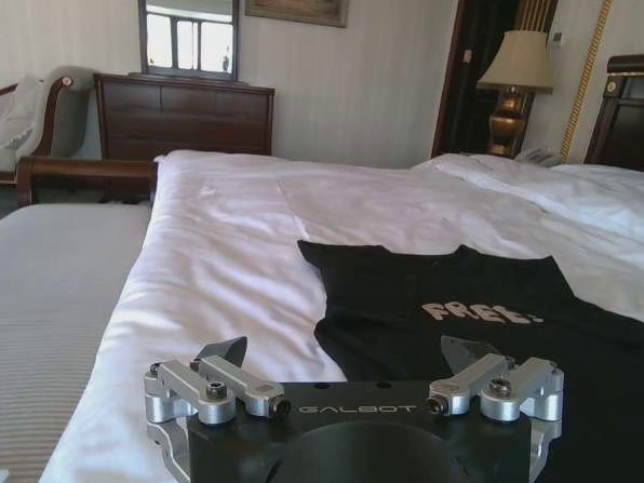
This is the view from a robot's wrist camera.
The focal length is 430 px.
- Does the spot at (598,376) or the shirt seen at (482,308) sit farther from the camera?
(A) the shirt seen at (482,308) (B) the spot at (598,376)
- A
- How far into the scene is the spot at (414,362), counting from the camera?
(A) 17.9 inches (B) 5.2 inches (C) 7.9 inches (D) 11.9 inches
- A
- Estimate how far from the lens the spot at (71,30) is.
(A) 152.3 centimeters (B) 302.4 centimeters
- B
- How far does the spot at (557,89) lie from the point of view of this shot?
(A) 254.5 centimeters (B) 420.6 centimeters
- A
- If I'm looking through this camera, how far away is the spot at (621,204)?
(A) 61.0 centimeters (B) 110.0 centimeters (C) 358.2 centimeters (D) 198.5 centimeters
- B
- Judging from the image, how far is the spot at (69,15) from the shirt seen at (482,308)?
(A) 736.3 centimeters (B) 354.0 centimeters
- B
